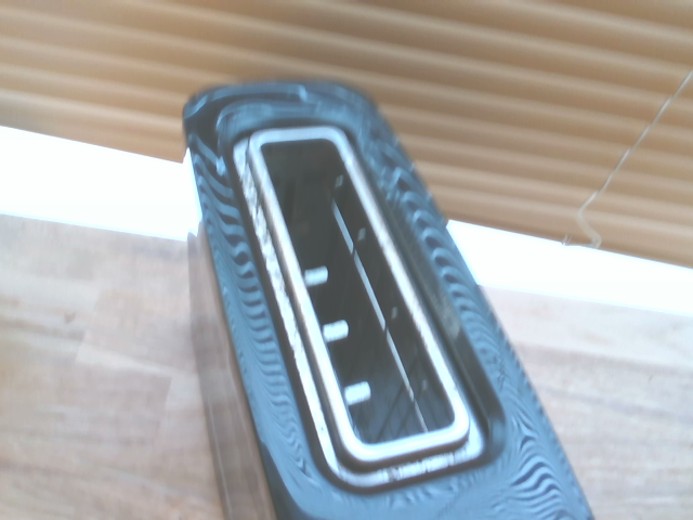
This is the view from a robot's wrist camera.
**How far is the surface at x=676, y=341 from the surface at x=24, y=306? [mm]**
361 millimeters.

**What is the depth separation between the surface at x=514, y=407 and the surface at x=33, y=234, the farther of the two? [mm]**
186 millimeters.

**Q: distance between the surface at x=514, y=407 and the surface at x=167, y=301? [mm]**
225 millimeters.

